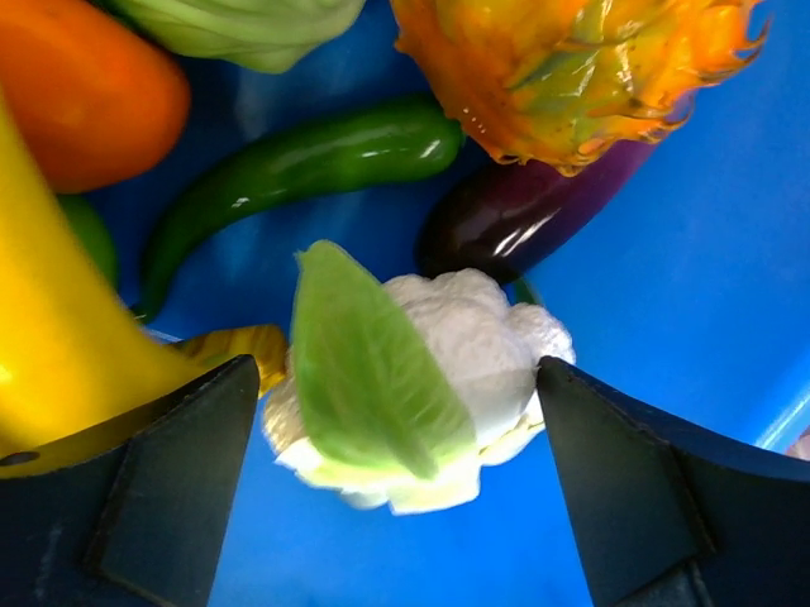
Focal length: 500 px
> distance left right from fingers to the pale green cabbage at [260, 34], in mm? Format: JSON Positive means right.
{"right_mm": -38}
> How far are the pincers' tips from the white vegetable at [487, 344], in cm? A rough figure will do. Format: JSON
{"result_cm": 3}
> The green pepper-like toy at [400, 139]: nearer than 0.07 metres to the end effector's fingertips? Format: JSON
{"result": false}
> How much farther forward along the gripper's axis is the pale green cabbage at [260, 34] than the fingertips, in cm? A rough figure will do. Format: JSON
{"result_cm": 6}
